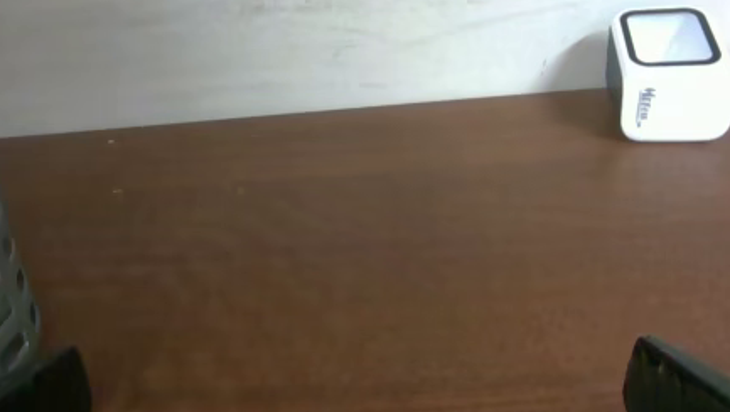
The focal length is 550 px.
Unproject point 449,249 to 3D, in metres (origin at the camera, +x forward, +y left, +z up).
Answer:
(0.395, -0.060, -0.030)

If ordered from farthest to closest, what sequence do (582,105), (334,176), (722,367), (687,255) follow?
(582,105) > (334,176) > (687,255) > (722,367)

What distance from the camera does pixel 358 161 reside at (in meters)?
0.518

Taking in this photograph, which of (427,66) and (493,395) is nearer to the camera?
(493,395)

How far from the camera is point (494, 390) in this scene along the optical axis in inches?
11.50

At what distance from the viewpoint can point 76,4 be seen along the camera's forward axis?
1.920ft

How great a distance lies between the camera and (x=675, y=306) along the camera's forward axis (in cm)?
32.6

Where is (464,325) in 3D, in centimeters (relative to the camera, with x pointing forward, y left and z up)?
(33.3, -6.0, -7.1)

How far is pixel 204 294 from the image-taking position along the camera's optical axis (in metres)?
0.381

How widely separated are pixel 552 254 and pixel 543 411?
0.418 feet

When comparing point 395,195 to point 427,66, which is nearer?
point 395,195

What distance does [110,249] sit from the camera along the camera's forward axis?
0.439 meters

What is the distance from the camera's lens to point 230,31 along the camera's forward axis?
23.29 inches

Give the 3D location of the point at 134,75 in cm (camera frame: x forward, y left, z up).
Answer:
(62.7, 26.9, 15.2)

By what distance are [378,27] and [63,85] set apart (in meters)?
0.382

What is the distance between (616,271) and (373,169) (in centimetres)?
22.6

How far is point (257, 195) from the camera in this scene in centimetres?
48.6

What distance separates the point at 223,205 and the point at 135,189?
105 mm

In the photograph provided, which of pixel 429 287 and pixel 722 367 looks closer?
pixel 722 367

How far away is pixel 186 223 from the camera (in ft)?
1.505

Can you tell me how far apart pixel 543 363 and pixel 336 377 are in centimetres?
11.4

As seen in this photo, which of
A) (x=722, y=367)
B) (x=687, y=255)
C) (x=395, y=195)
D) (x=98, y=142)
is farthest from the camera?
(x=98, y=142)

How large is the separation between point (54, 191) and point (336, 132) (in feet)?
0.939
